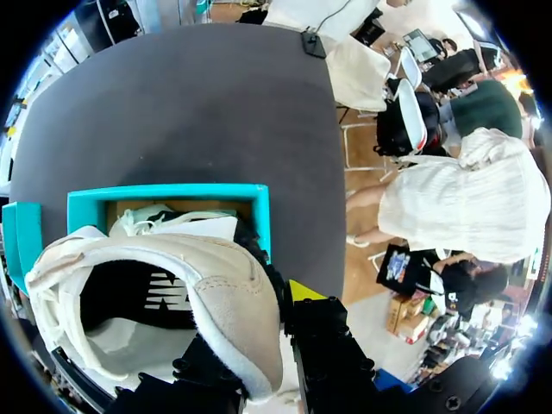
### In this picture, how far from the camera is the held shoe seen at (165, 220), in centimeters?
25.9 centimeters.

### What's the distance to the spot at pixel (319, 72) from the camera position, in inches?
17.3 inches.

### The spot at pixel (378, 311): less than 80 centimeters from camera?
No.

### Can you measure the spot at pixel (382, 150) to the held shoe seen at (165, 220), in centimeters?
113.2 centimeters.

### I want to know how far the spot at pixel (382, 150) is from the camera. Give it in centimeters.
92.3 centimeters.

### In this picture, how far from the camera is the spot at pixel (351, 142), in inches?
50.5 inches.

